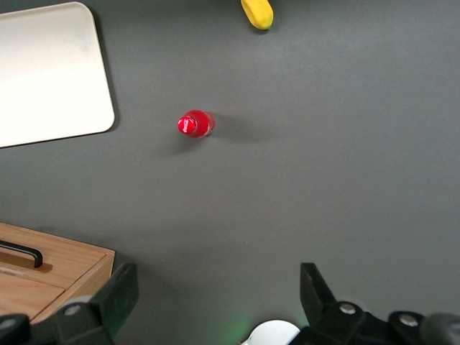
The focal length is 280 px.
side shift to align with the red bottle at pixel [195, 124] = 2.1 in to the left
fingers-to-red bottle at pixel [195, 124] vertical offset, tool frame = 3.6 in up
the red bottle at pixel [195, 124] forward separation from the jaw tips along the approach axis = 11.8 in
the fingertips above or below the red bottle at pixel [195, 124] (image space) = below
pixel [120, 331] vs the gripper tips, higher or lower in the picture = lower
